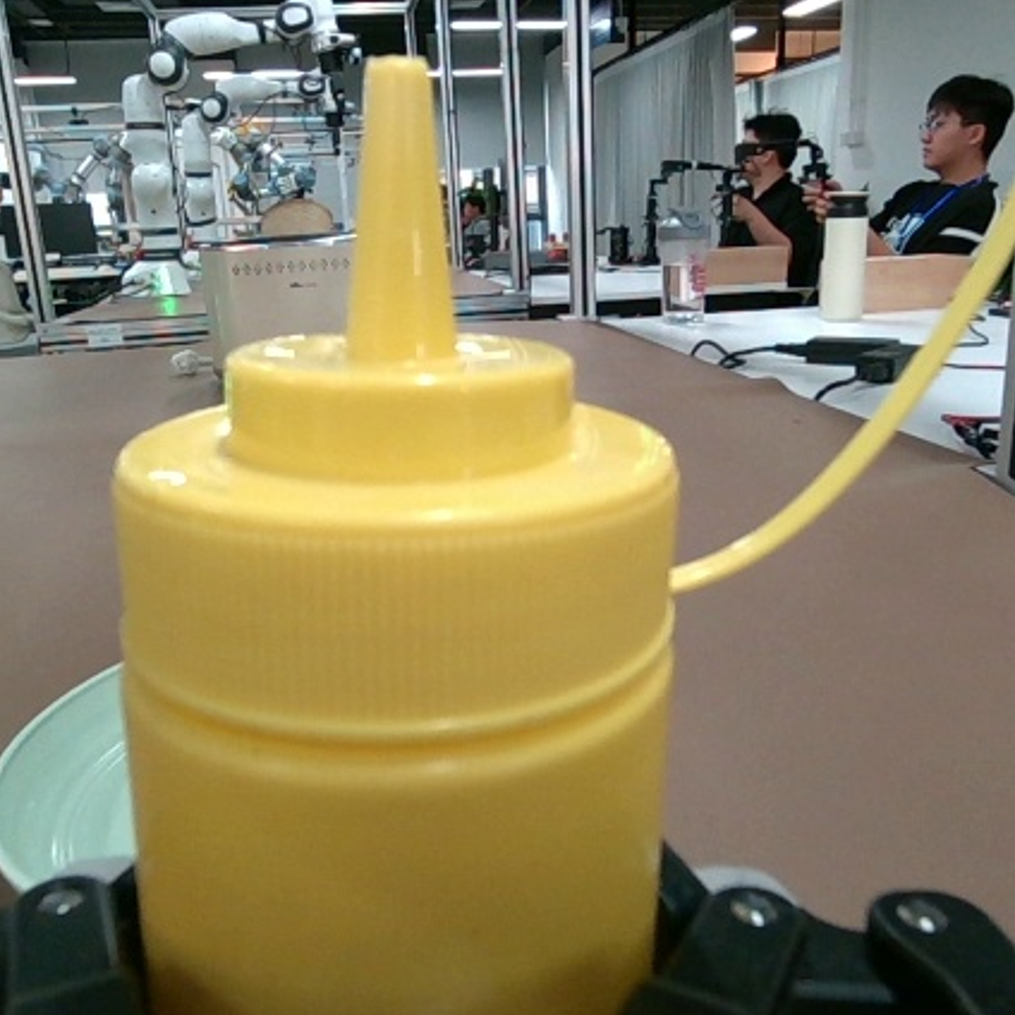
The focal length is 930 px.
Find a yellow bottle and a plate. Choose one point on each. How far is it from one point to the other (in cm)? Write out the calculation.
Yellow bottle: pixel (398, 604), depth ≈ 7.5 cm
Plate: pixel (56, 815), depth ≈ 30.1 cm
Gap in the image plane ≈ 17.0 cm
Depth gap = 30.1 − 7.5 = 22.6 cm
Total distance = √(gap in the image plane² + depth gap²) = √(17.0² + 22.6²) = 28.3 cm
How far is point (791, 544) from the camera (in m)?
0.54
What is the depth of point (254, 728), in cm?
7.9
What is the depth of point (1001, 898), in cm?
26.3
